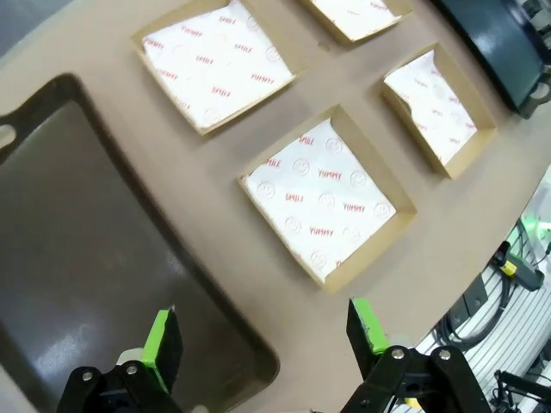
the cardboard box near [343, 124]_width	13.1 cm.
